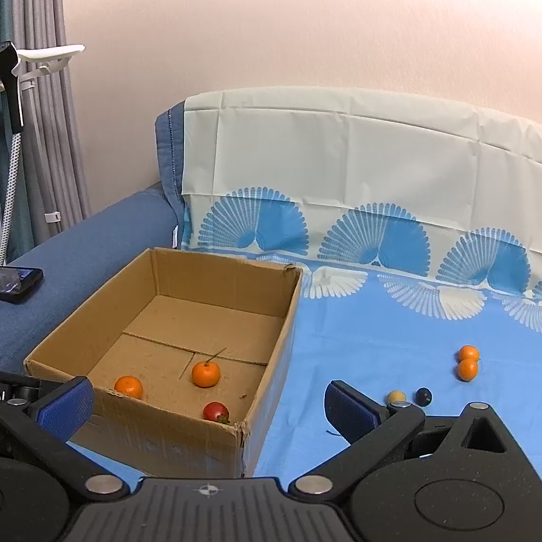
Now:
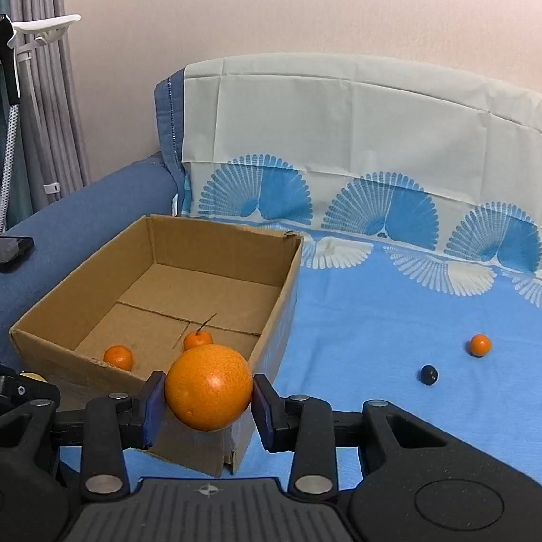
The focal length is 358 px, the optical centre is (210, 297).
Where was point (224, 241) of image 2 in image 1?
[226, 274]
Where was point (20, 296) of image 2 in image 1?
[31, 327]
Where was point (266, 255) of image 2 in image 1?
[267, 288]
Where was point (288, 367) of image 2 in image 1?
[289, 396]
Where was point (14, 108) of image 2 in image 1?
[17, 136]
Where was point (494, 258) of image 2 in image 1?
[484, 281]
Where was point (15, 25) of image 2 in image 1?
[20, 52]
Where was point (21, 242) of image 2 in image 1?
[31, 273]
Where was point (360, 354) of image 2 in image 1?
[358, 380]
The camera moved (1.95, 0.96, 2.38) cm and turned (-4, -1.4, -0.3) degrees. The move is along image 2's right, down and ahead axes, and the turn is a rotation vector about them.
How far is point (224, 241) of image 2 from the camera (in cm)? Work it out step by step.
In image 1: (226, 274)
Lens distortion: small
Without the rotation = (226, 274) rotated by (4, 1.4, 0.3) degrees = (235, 249)
Disparity in x = 235 - 224 = 11 px
Pixels from centre = 235 - 210 = 25 px
Depth = (focal length · move right - pixels from centre · move ahead) / disparity = (358 · 1.95 - 25 · 2.38) / 11 = (698.1 - 59.5) / 11 = 638.6 / 11 = 58.1 cm
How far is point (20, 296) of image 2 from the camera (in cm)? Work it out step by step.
In image 1: (31, 327)
Lens distortion: too large to triangulate
Estimated depth ≈ 44.0 cm
